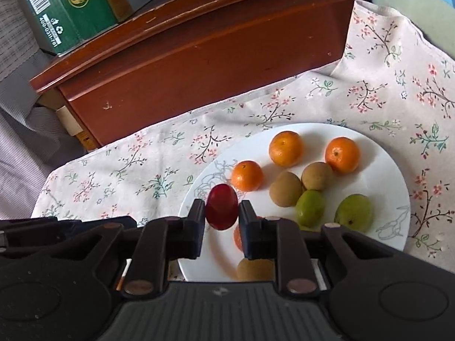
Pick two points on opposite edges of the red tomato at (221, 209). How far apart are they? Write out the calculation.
True size ≈ 2.6 cm
Edge pixels: (221, 183), (221, 230)
Size in pixels = 230 − 183 = 47 px
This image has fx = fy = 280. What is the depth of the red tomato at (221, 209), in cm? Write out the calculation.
Distance = focal length × true size / size in pixels = 280 × 2.6 / 47 = 15.5 cm
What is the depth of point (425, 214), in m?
0.173
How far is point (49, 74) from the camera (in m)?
0.324
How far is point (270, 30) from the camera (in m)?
0.312
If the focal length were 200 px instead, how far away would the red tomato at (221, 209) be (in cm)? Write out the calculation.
Distance = focal length × true size / size in pixels = 200 × 2.6 / 47 = 11.1 cm
